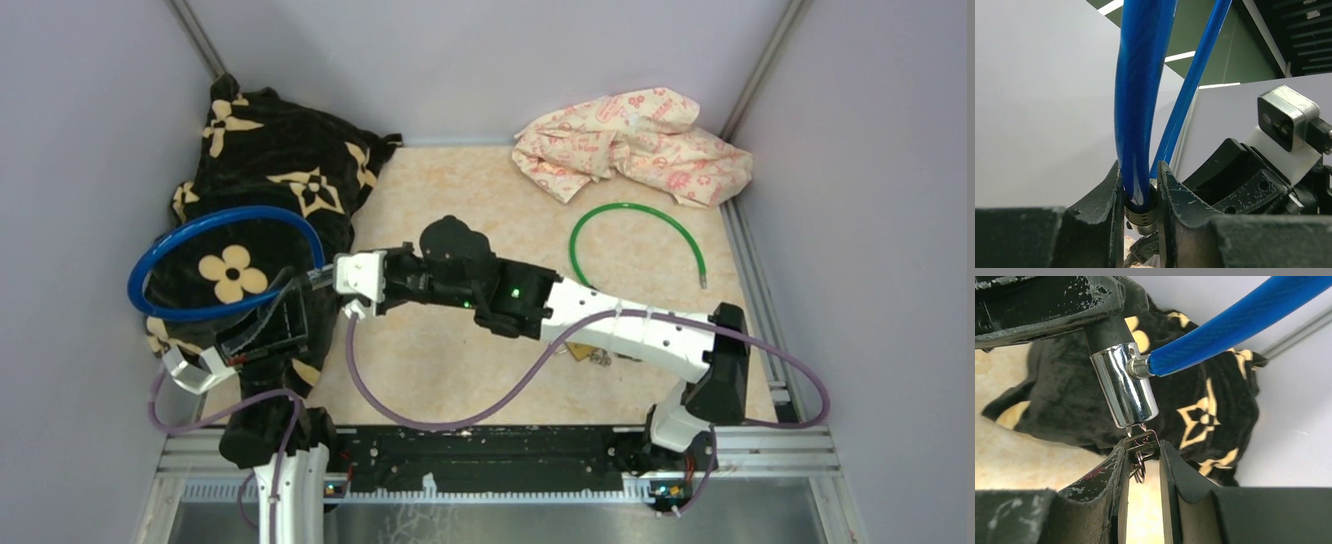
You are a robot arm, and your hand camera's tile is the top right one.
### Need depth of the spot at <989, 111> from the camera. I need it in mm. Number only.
621

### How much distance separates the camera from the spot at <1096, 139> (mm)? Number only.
867

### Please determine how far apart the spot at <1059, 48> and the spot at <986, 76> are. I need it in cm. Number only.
22.9

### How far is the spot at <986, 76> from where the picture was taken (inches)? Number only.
24.0

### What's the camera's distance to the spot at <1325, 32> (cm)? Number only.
214.9

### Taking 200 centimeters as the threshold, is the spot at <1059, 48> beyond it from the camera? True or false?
false

